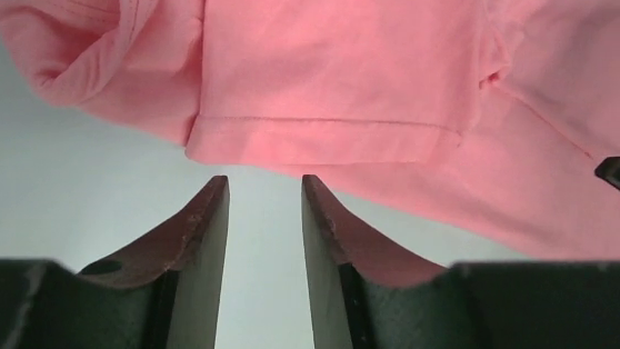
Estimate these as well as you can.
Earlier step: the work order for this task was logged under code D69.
1. Right or left: which way to slide the gripper toward the point near (320, 131)?
right
2. Tell me how far into the scene the point near (320, 131) sits, measured from the camera. I need it in cm. Just the number.
22.1
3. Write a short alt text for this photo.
Pink stitched fabric on a pale surface, seen from above a pair of dark gripper fingers.
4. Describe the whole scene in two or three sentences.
A piece of pink fabric with stitched seams lies loosely spread and partly folded on a pale, smooth surface. Two dark gripper fingers reach in from the bottom of the view, with a gap between their tips. A small part of a black object shows at the right edge.
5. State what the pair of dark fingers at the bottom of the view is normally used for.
They are normally used for grasping and holding objects.
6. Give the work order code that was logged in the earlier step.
The work order code logged earlier was D69.
